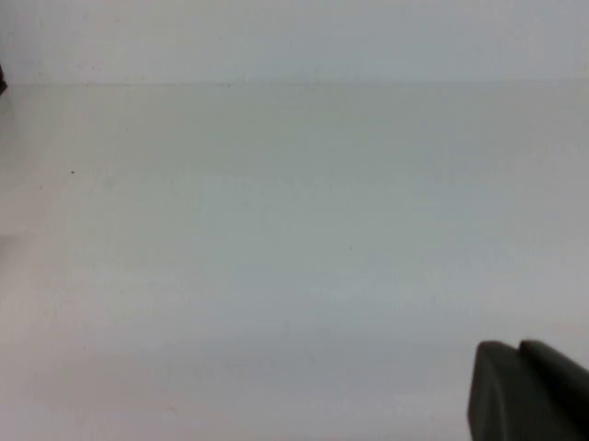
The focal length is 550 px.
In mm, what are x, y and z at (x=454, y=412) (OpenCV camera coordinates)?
(85, 95, 285)

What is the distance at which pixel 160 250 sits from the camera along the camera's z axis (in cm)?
37.1

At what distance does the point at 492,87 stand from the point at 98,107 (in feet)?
1.274

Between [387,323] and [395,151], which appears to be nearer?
[387,323]

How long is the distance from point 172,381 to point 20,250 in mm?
153

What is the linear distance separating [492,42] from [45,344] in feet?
1.579

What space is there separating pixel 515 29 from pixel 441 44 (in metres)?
0.071

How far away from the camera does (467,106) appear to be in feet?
1.753

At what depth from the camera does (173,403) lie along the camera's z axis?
283 mm

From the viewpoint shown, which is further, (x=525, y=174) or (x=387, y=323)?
(x=525, y=174)

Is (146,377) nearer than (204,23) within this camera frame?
Yes

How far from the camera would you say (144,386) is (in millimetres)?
291

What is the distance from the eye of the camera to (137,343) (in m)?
0.312

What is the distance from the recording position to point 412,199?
421 mm

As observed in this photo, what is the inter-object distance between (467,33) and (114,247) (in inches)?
15.47

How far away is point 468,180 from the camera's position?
1.449 feet

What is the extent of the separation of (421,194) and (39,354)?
0.933 feet

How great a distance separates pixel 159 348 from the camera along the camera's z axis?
0.309 meters

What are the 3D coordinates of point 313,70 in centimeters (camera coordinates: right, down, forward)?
(2.7, -16.0, 56.1)

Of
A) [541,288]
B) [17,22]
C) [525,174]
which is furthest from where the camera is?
[17,22]

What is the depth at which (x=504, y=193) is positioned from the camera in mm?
429

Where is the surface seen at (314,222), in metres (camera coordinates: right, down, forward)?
(0.020, -0.003, 0.397)

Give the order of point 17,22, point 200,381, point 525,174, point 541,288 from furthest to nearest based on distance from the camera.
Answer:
point 17,22
point 525,174
point 541,288
point 200,381
